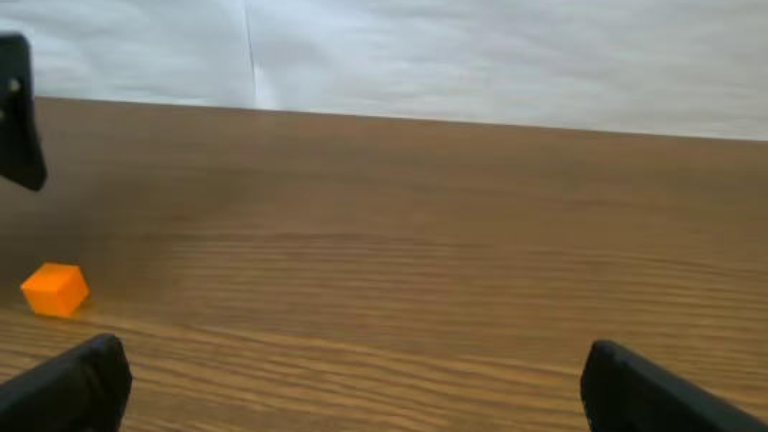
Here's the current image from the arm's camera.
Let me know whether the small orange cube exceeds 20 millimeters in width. Yes
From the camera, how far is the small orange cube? 318 millimeters
